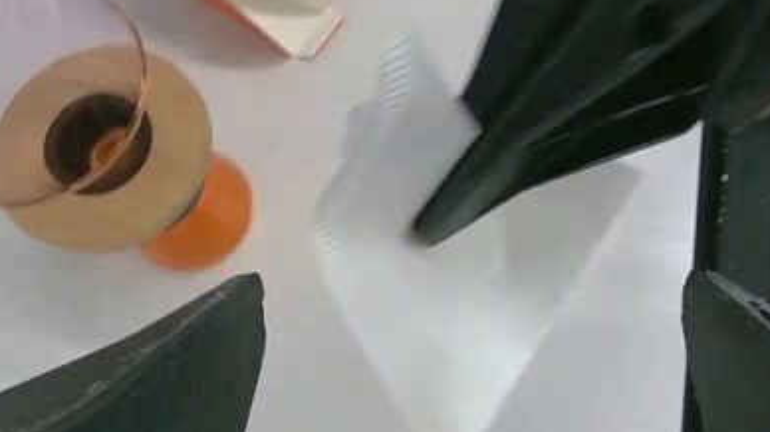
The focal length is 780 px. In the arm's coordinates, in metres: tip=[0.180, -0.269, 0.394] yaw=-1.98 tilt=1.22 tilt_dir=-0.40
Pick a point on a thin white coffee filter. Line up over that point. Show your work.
Thin white coffee filter: pixel (449, 320)
Where the gripper would land: (483, 333)
Offset right in the picture: about -0.008 m
Offset up in the picture: about 0.002 m
Picture right, in the arm's axes = (cos(yaw), sin(yaw)) = (cos(-1.98), sin(-1.98)) = (-0.398, -0.917)
Picture up, in the arm's axes = (-sin(yaw), cos(yaw)) = (0.917, -0.398)
Move = offset right * picture right + offset up * picture up = -0.008 * (-0.398, -0.917) + 0.002 * (0.917, -0.398) = (0.005, 0.007) m
New position = tip + move = (0.180, -0.269) + (0.005, 0.007) = (0.185, -0.262) m
Length of the move = sqrt(0.005^2 + 0.007^2) = 0.009 m
Lined up to begin with (within 0.02 m)? 0.009 < 0.02, so yes
